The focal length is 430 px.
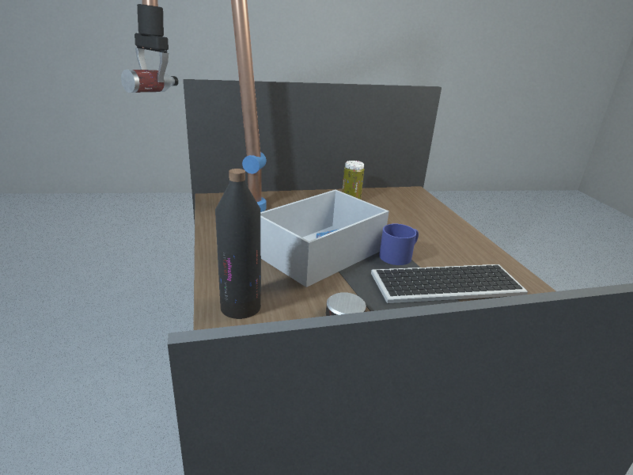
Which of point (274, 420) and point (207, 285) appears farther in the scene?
point (207, 285)

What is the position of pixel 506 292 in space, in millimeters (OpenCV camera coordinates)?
(456, 132, 1026)

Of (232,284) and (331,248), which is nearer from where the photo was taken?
(232,284)

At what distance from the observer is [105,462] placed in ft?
4.92

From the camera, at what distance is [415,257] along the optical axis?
1186 millimetres

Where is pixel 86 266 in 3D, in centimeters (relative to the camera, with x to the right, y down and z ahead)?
(-141.4, 17.8, 262.2)

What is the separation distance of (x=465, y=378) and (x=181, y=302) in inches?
77.74

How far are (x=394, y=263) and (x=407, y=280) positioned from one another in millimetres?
104

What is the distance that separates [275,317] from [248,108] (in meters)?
0.66

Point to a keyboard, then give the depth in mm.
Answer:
(445, 283), 1041 mm

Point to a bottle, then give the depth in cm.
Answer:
(239, 248), 82.6 cm

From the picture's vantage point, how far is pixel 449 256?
3.944 ft

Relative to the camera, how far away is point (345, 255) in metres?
1.09

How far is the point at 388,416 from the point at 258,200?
89.1 cm

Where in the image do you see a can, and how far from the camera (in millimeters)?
(344,304), 911 millimeters

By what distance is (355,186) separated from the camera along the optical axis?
1470 mm

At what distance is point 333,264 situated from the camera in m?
1.06

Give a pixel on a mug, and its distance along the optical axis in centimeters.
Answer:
(397, 246), 111.4 centimeters

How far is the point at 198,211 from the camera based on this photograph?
137.6cm

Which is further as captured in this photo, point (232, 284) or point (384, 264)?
point (384, 264)

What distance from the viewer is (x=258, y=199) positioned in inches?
54.47
